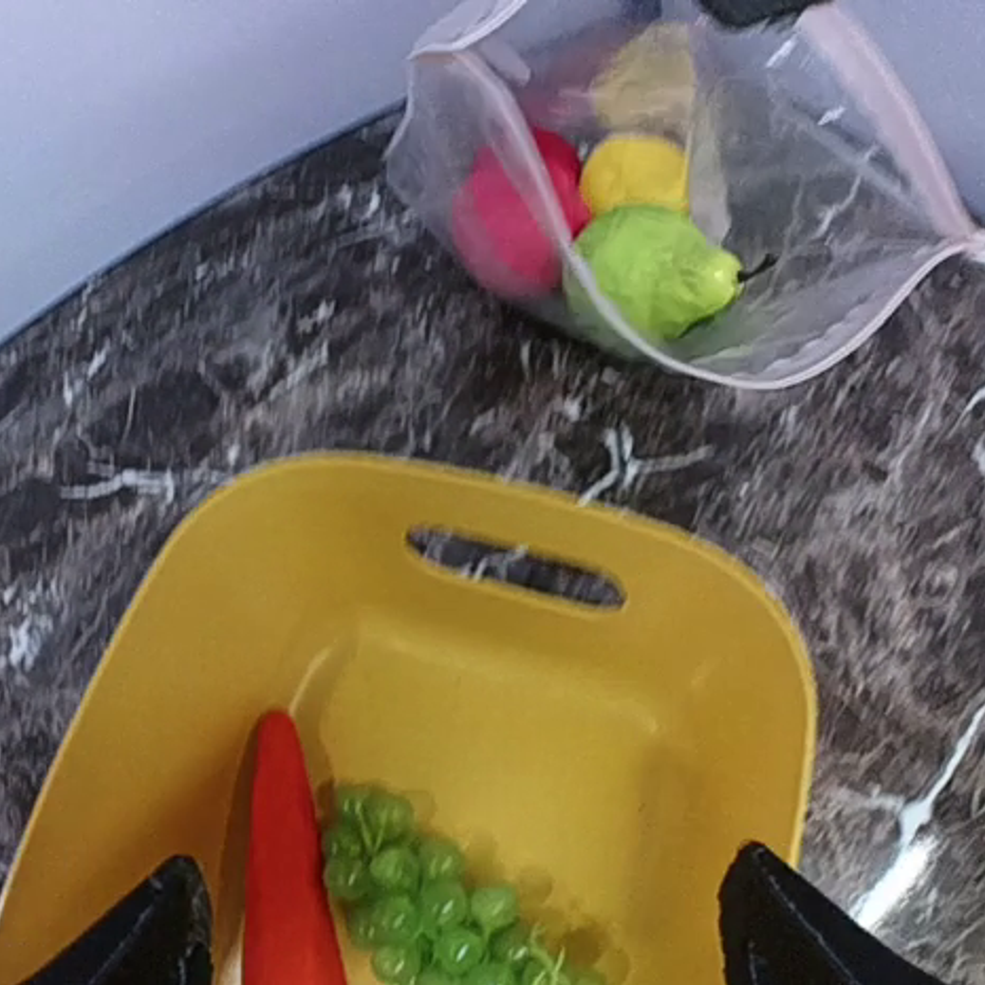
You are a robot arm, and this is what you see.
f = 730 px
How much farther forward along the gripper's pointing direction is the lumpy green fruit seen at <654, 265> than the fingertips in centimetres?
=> 25.6
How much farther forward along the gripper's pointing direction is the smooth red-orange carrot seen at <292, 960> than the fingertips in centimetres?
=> 7.9
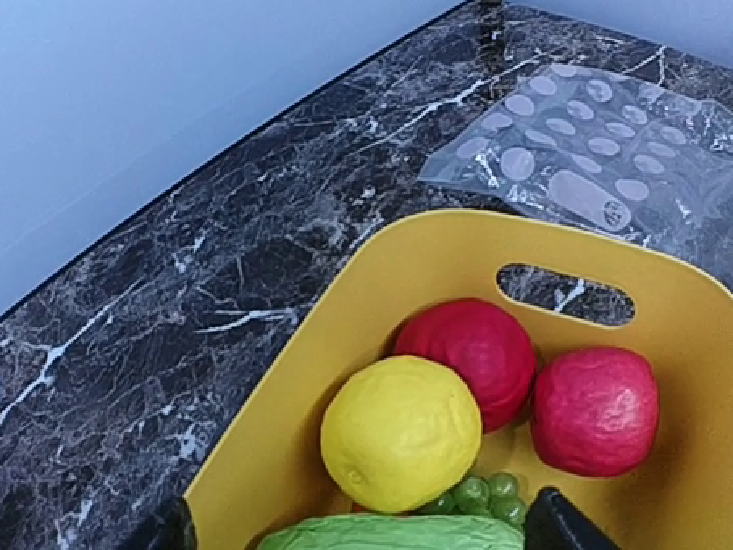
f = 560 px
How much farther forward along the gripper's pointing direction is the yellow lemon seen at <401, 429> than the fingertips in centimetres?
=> 11.1
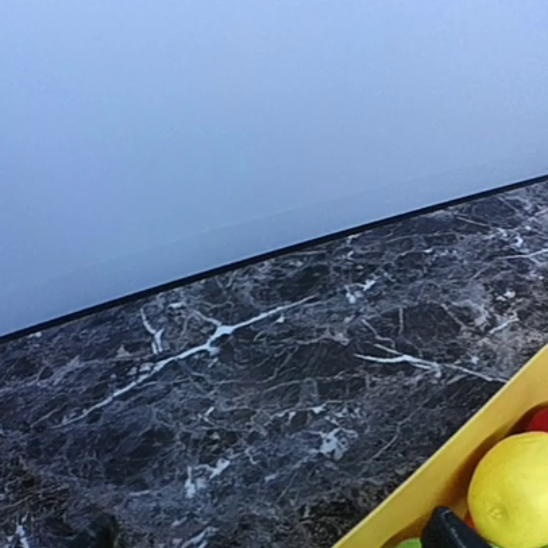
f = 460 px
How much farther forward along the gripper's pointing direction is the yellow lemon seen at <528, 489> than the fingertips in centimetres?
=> 8.6
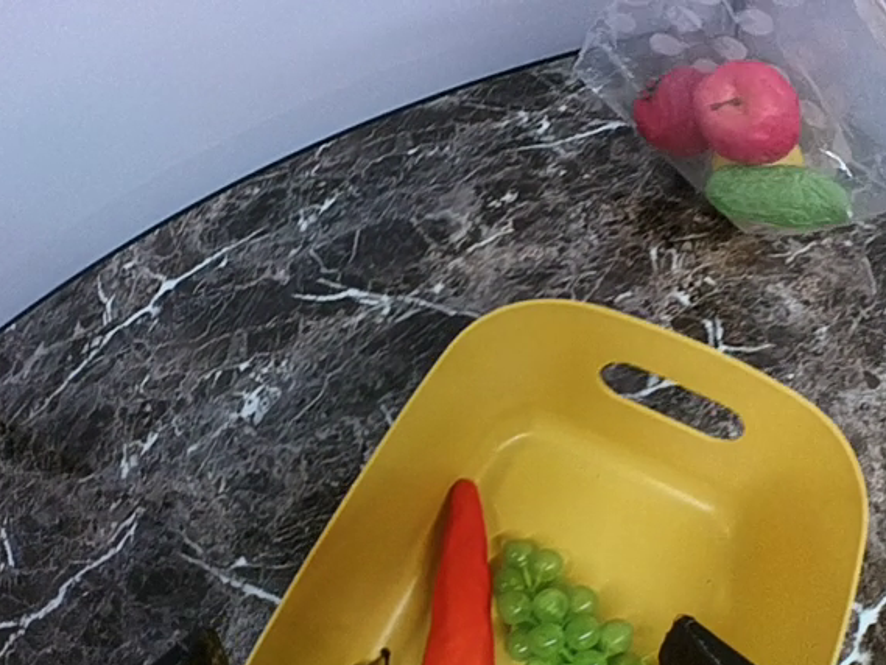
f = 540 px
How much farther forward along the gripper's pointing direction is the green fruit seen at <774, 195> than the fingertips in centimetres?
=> 25.9
